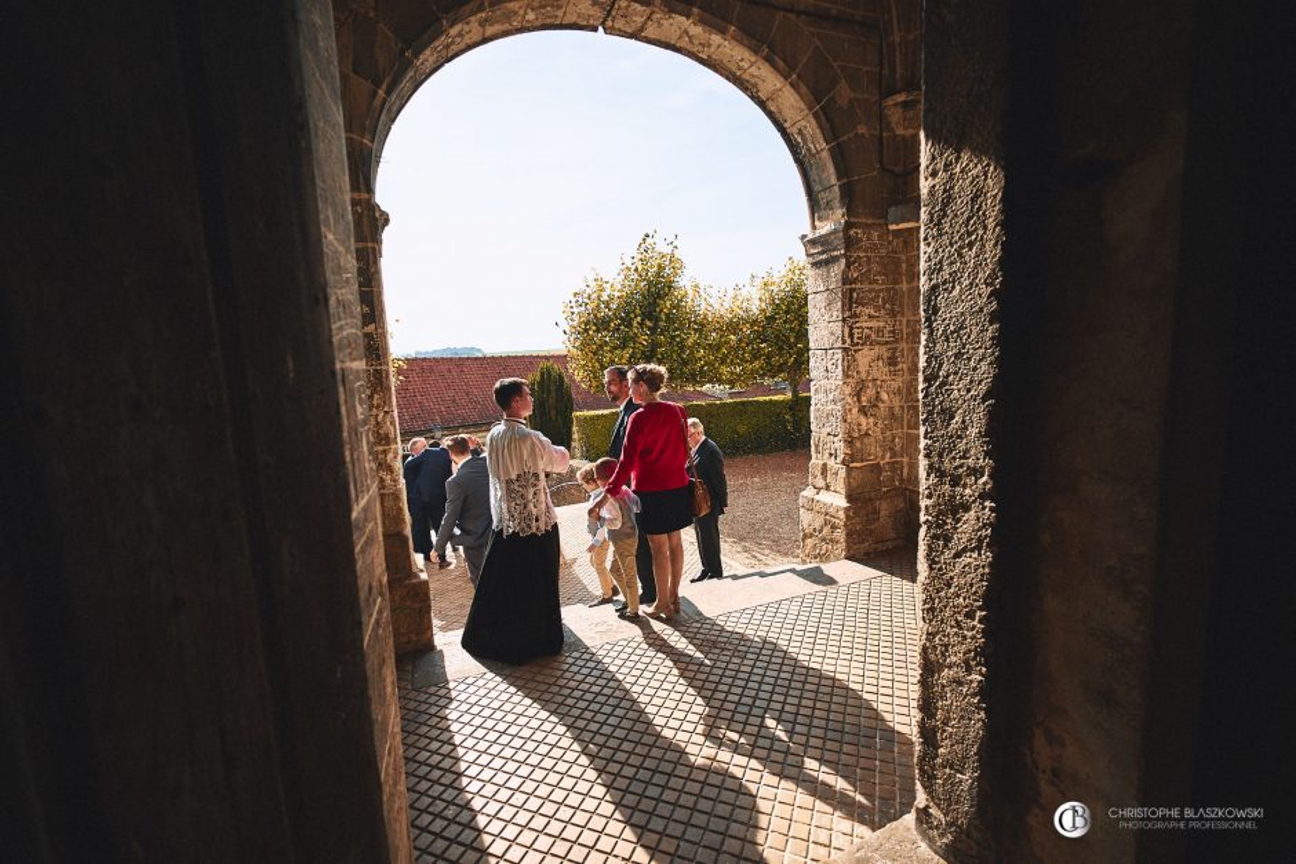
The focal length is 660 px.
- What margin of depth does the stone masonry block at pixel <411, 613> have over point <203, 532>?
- Approx. 2.50 metres
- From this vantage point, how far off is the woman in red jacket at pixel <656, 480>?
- Approx. 4.29 metres
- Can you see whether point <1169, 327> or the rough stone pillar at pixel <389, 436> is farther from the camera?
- The rough stone pillar at pixel <389, 436>
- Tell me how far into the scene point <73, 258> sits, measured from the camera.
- Approx. 1.43 metres
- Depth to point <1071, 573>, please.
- Approx. 1.85 metres
